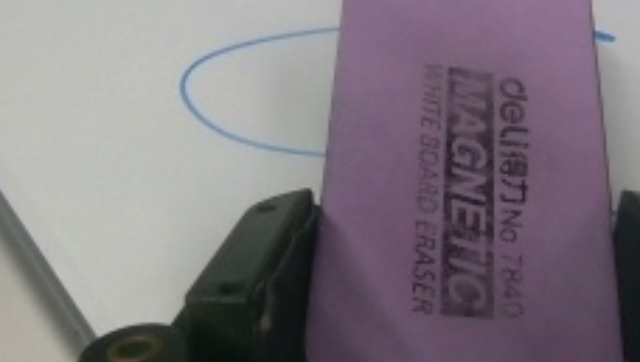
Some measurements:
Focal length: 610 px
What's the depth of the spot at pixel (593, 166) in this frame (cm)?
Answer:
9.3
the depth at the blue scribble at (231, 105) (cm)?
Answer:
15.7
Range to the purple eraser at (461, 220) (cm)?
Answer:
9.0
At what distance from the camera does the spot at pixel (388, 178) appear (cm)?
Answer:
9.4
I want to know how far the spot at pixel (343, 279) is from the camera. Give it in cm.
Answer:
8.9
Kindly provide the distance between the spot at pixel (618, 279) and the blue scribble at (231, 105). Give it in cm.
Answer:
10.2
